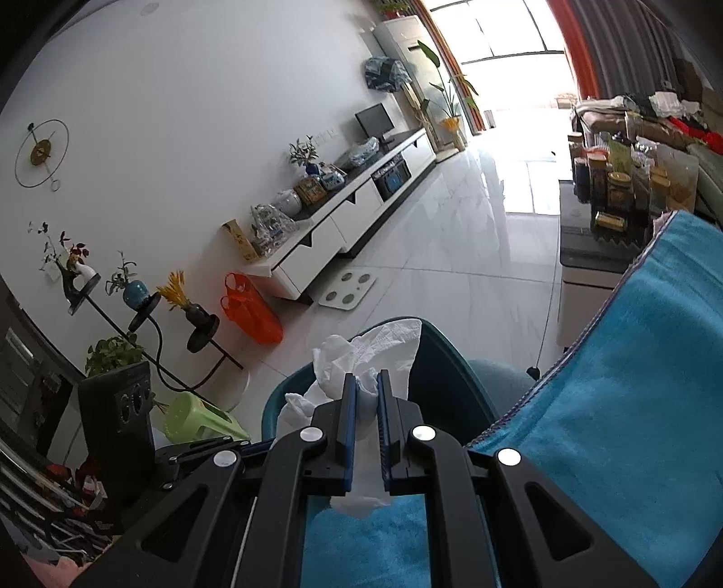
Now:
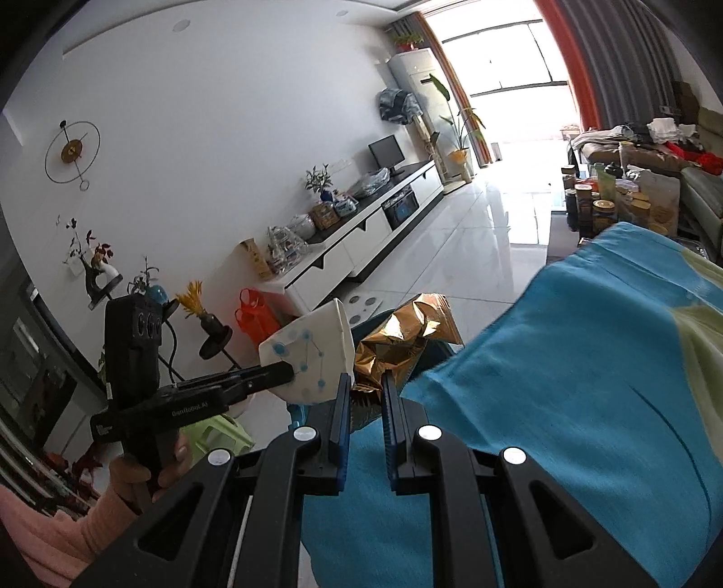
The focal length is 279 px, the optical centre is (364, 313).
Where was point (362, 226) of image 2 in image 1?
[351, 199]
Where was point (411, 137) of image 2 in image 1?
[400, 105]
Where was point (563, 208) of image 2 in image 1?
[569, 178]
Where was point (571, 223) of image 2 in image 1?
[580, 194]
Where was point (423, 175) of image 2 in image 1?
[414, 144]
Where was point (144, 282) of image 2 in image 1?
[122, 279]
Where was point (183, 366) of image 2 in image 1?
[171, 361]
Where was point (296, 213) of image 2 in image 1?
[280, 189]
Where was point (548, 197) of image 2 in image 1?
[545, 165]
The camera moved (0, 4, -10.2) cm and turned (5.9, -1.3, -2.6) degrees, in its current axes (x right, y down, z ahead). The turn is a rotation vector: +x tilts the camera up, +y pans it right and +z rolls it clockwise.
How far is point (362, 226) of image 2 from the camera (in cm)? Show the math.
Match in image 1: (351, 199)
Lens distortion: small
Corrected for the turn = (351, 199) rotated by (-5.9, 1.3, 2.6) degrees = (362, 231)
Shift in y = 231 - 226 = 5 px, too small to triangulate
Depth ≈ 188.0 cm
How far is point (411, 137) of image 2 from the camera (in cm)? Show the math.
Match in image 1: (400, 105)
Lens distortion: too large to triangulate
Depth ≈ 265.7 cm
